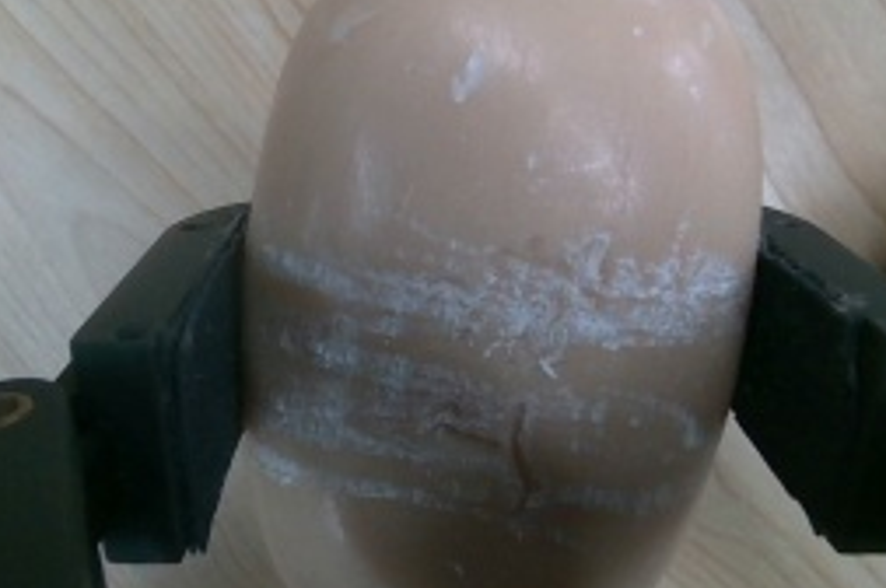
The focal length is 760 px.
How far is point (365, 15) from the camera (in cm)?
7.5
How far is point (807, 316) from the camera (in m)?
0.08
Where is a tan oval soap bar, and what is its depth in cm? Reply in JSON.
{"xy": [506, 208], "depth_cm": 7.3}
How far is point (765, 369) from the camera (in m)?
0.09
